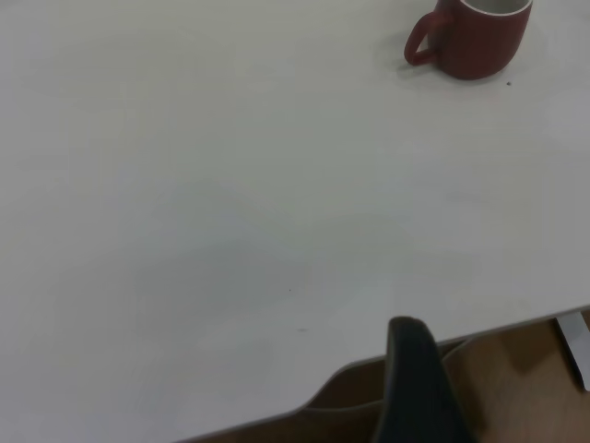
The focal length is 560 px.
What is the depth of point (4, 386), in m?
0.43
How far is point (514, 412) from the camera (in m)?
1.24
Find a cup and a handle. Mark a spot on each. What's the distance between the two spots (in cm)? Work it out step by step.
Cup: pixel (474, 34), depth ≈ 53.3 cm
Handle: pixel (437, 18), depth ≈ 53.2 cm
Offset in the image plane ≈ 3.7 cm
Depth offset = 53.3 - 53.2 = 0.1 cm
Straight-line distance = √(offset in the image plane² + depth offset²) = √(3.7² + 0.1²) = 3.7 cm
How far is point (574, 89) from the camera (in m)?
0.59
